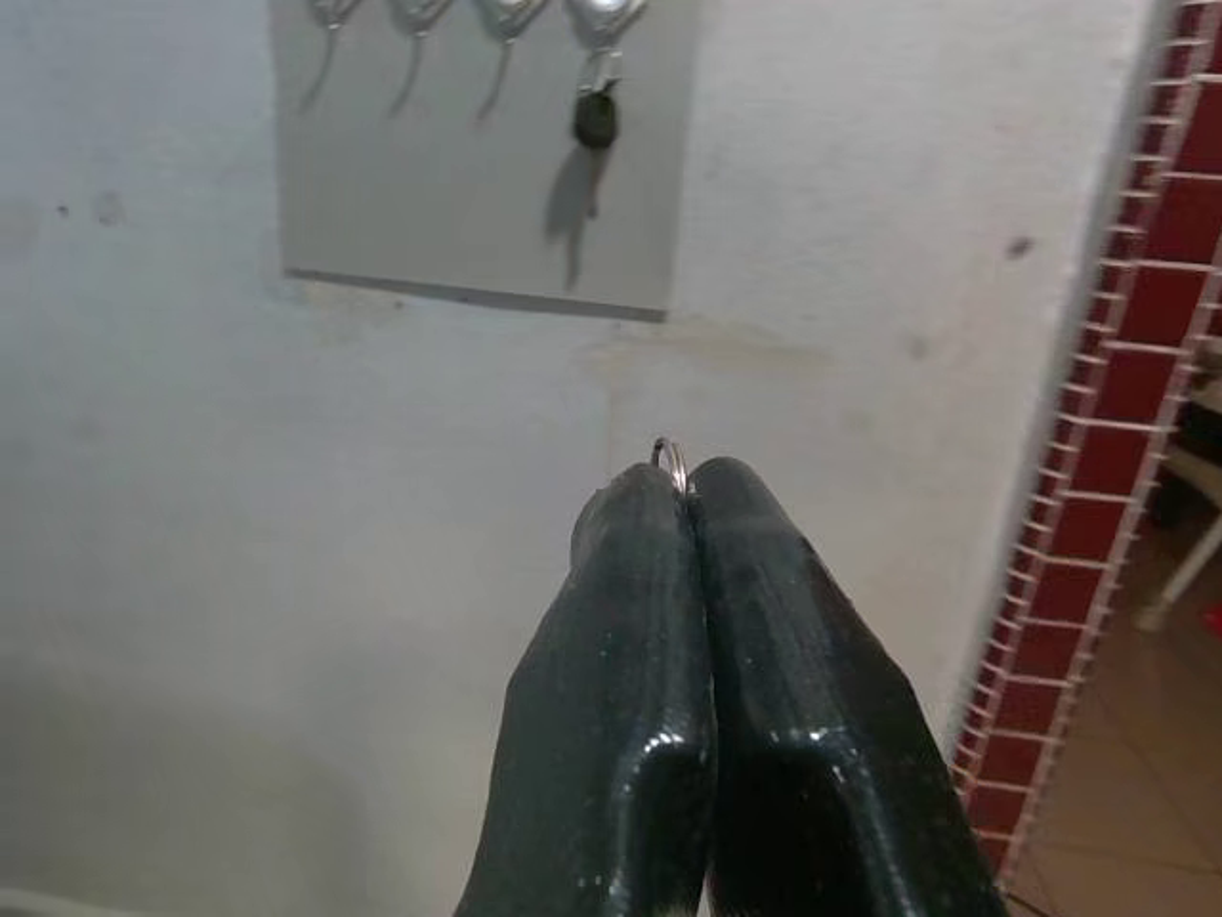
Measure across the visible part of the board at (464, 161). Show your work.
True size ≈ 28.3 cm
Edges: (277, 161), (682, 161)
Size in the image = 682 - 277 = 405 px
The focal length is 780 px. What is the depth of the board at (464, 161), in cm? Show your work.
Depth = focal length * true size / size in the image = 780 * 28.3 / 405 = 54.5 cm
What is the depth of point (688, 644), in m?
0.06
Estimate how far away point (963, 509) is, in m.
0.57
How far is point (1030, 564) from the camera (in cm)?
56.5
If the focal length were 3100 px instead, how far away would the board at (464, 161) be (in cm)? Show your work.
Depth = focal length * true size / size in the image = 3100 * 28.3 / 405 = 216.6 cm
